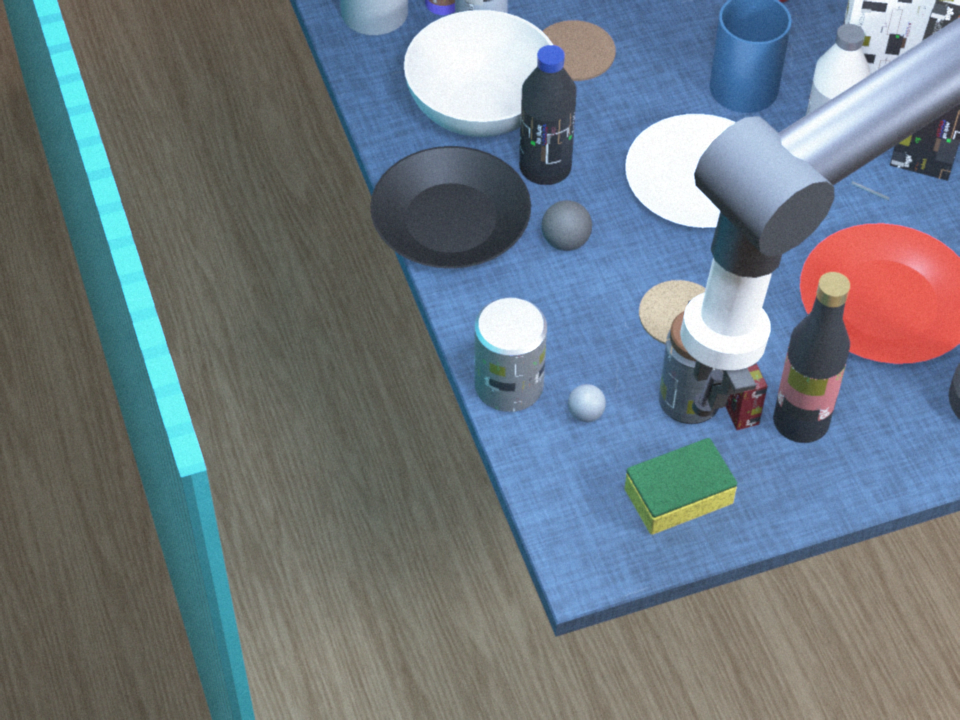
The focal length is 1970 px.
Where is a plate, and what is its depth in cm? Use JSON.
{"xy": [450, 207], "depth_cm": 224.7}
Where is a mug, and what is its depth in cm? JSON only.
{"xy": [749, 54], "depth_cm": 226.4}
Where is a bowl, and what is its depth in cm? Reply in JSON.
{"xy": [473, 70], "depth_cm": 236.9}
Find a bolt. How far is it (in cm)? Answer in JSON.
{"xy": [703, 398], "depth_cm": 165.8}
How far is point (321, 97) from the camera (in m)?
3.38
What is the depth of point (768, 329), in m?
1.59
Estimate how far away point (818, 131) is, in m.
1.47
